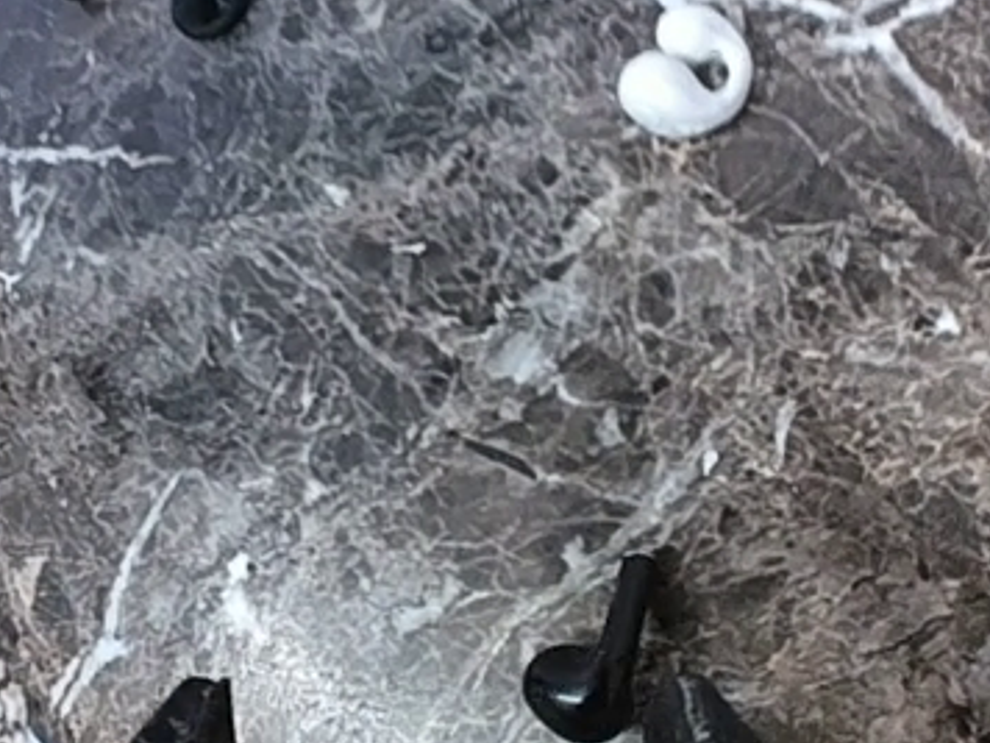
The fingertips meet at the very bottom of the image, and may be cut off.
If I wanted my jaws lined up with the white earbud seen at (666,98), how far would I slide sideways? Answer: 1.6 in to the right
If I wanted my jaws lined up with the black stemmed earbud seen at (579,691), how far would I slide sideways? Answer: 0.8 in to the right
How much does the wrist need to advance for the fingertips to be even with the black stemmed earbud seen at (579,691)? Answer: ~1.0 in
Is the white earbud seen at (666,98) still farther away than 9 in along the line the tool tip is pointing? Return a boolean. Answer: False
